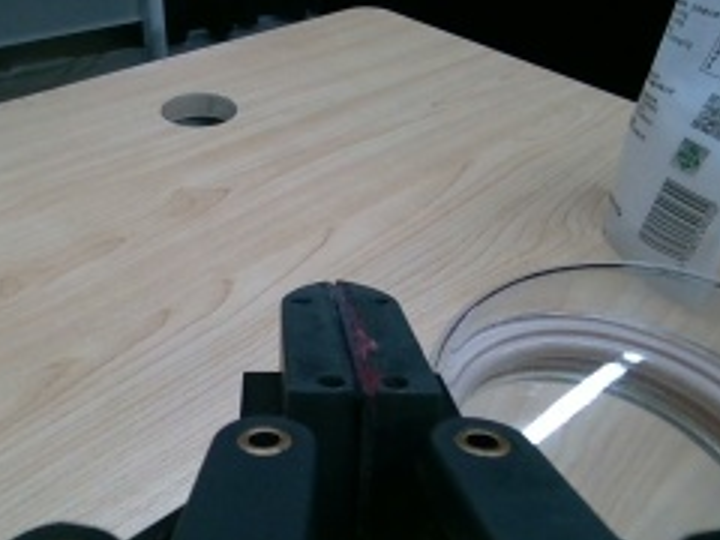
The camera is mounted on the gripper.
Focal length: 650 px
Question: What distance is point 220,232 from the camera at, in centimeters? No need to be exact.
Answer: 32 centimeters

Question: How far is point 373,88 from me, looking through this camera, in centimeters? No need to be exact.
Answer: 47 centimeters

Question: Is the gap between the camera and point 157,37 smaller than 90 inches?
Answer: yes

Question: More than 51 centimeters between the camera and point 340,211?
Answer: no

